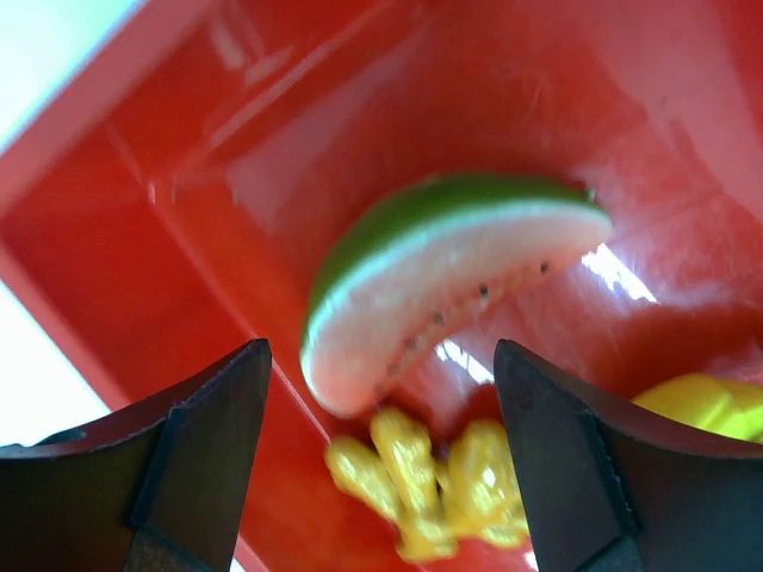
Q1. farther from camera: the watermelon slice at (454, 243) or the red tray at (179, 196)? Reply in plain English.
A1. The red tray, by depth.

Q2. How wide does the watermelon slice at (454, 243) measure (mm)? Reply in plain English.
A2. The watermelon slice at (454, 243): about 64 mm.

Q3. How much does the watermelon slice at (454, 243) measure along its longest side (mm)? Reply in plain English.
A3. Roughly 121 mm at its longest.

